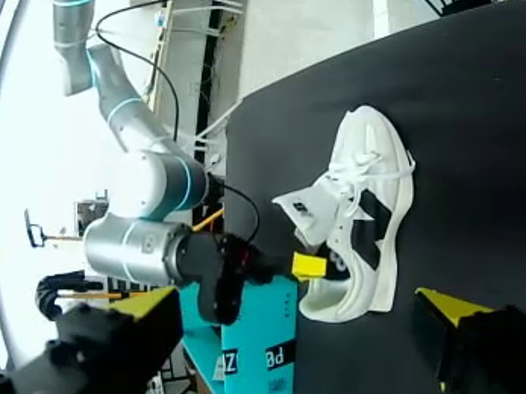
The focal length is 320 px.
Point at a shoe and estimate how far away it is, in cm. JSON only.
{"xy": [361, 200], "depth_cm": 37.8}
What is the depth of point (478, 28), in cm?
30.2
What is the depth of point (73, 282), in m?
2.088
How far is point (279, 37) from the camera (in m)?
2.229
